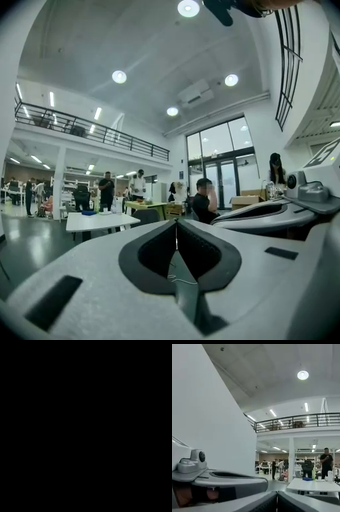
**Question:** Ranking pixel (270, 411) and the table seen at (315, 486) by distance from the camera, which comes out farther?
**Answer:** pixel (270, 411)

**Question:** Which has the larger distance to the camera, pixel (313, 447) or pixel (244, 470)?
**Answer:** pixel (313, 447)

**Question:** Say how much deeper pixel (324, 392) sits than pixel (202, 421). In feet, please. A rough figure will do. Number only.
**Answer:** 8

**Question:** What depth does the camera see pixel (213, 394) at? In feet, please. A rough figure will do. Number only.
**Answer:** 6

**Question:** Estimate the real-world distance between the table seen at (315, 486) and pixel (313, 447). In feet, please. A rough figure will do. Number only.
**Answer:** 17

